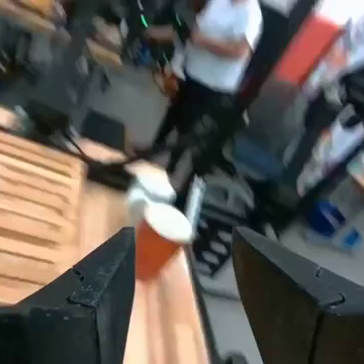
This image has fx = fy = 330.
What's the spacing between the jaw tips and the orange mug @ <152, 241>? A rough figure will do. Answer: around 45 centimeters
